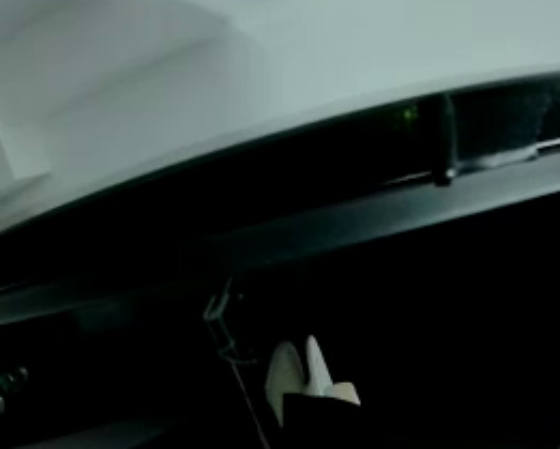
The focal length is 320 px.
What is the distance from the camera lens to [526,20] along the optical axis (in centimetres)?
47.1

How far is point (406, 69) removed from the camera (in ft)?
1.687

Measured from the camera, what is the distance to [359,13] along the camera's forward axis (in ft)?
1.591

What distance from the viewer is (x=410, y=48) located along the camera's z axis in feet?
1.649

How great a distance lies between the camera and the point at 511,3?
46.3 cm

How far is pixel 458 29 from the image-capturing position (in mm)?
487

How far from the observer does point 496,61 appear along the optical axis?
501 millimetres

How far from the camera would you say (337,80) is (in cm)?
52.3

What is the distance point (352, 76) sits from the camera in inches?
20.48
